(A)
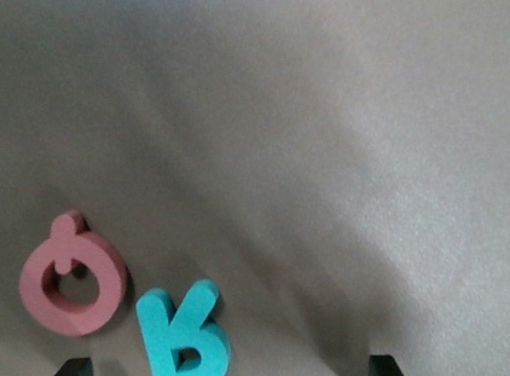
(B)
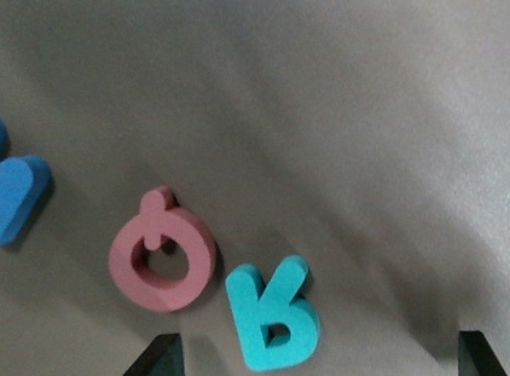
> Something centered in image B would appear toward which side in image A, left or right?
left
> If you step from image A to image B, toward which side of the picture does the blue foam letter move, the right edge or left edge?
right edge
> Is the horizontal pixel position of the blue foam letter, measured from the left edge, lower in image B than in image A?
no
